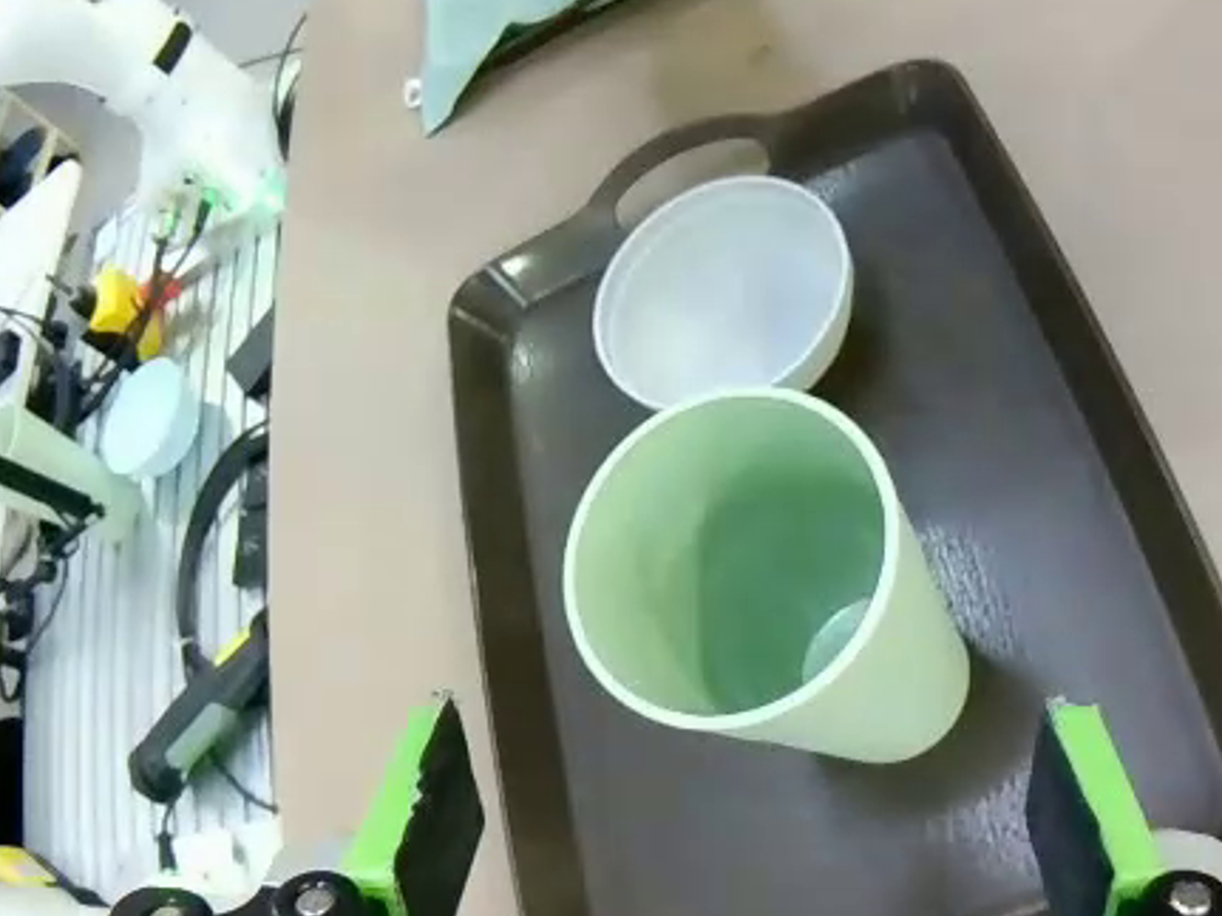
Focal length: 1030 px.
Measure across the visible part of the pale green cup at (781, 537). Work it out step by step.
Real span ≈ 8.4 cm
Endpoints: (745, 738), (808, 395)
Span in the image = √((808 − 745)² + (738 − 395)²) = 349 px
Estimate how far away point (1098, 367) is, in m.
0.38
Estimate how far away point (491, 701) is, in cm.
41.4
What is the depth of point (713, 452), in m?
0.28
